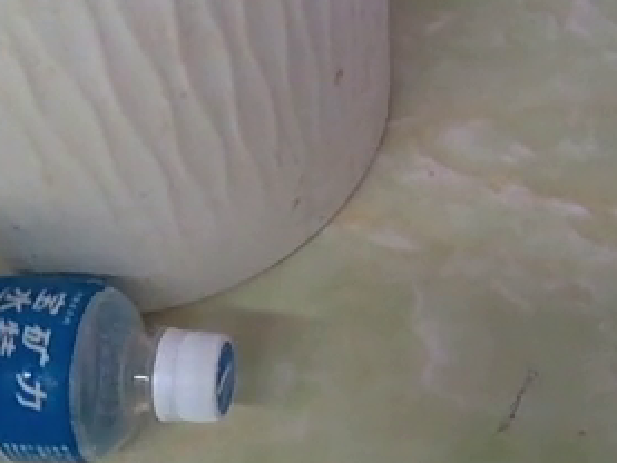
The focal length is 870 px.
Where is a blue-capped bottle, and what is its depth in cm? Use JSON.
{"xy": [50, 366], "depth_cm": 26.5}
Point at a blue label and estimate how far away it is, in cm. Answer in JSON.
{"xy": [5, 346], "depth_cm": 26.9}
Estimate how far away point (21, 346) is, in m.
0.268
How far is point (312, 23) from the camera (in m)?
0.265
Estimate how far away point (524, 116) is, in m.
0.369
